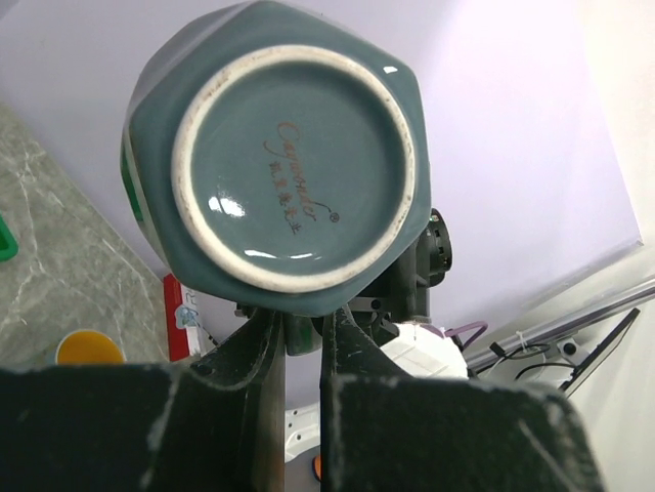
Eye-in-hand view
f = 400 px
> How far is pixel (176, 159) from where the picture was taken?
7.3 centimetres, roughly.
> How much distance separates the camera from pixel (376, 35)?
The camera is 65.7 centimetres from pixel (376, 35).
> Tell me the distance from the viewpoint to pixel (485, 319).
That's 90.4 centimetres.
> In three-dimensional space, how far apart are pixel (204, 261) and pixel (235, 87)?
Roughly 3.4 centimetres in a straight line.
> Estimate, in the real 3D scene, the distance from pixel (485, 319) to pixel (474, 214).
25.9 centimetres or so.
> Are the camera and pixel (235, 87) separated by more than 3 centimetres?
yes
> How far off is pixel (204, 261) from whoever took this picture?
The depth is 8.1 centimetres.
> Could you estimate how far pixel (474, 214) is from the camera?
79.9 centimetres from the camera.
